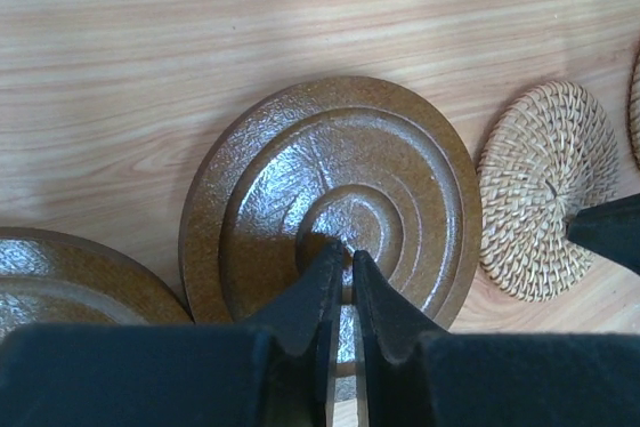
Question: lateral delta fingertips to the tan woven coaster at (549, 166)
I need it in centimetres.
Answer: 9 cm to the right

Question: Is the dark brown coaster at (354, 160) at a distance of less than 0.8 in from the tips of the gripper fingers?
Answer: No

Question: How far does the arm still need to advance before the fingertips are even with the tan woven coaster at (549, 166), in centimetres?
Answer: 6 cm

